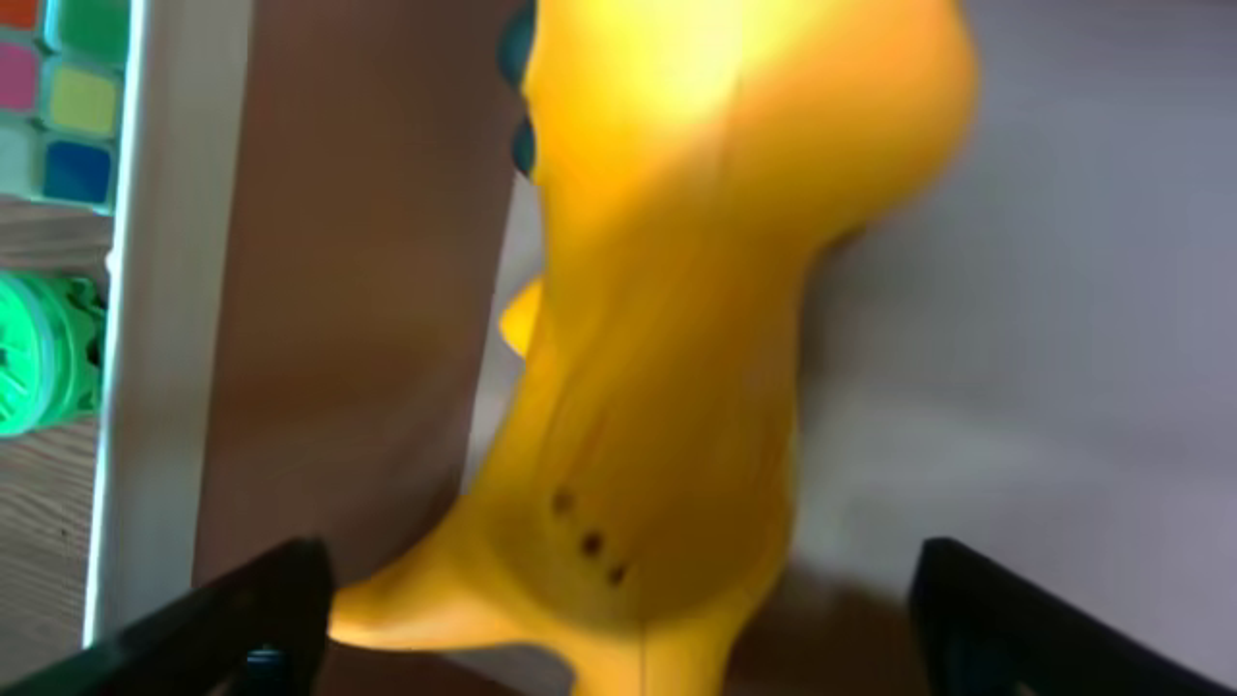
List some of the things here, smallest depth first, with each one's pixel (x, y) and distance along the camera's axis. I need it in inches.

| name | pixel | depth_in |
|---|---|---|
| yellow dinosaur toy | [629, 513] | 3.7 |
| open box | [1027, 362] | 5.1 |
| green plastic cap | [51, 329] | 7.6 |

